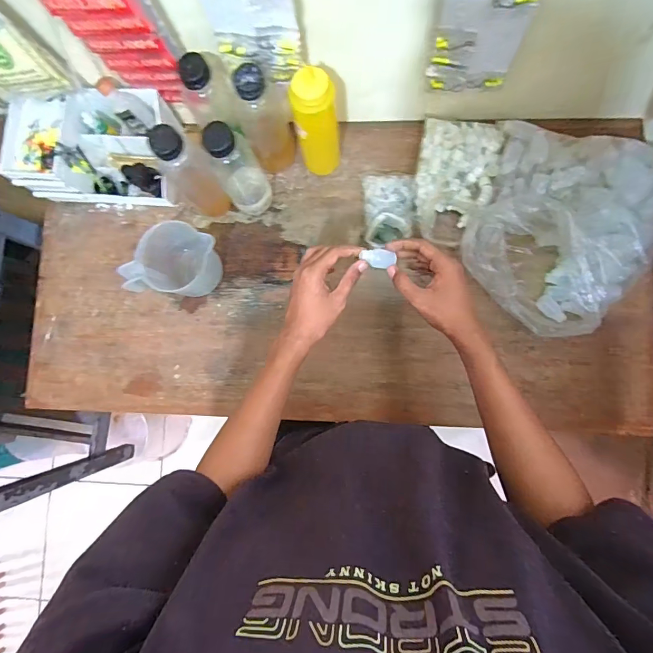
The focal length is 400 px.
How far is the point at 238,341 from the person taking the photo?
0.638 meters

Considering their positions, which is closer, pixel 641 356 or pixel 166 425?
pixel 641 356

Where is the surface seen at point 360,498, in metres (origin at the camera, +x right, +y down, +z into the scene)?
(0.027, 0.135, 0.318)

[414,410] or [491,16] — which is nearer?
[491,16]

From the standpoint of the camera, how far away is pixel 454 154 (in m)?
0.614

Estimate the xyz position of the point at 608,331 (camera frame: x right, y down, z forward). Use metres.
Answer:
(0.419, 0.007, 0.600)

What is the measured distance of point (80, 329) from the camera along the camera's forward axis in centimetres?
67.1

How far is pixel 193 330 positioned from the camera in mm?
658

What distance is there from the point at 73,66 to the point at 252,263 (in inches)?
13.84

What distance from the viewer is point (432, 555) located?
0.842ft

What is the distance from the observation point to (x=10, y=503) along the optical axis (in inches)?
29.57

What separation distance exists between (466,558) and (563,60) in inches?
26.45

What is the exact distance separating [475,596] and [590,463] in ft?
2.369

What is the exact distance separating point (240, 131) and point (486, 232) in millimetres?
388

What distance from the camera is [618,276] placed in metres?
0.573

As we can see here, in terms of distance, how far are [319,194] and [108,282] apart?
388 millimetres

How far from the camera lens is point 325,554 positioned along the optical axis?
26.2cm

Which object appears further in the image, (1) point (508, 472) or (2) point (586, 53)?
(2) point (586, 53)

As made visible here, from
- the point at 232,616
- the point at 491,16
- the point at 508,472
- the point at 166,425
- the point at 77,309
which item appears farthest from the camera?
the point at 166,425

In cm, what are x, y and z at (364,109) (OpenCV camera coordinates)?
(6.0, -34.6, 64.5)

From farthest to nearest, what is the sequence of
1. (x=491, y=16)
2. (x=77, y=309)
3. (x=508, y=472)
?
1. (x=77, y=309)
2. (x=491, y=16)
3. (x=508, y=472)

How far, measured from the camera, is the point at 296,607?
22.2 centimetres

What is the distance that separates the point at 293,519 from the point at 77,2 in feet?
1.842
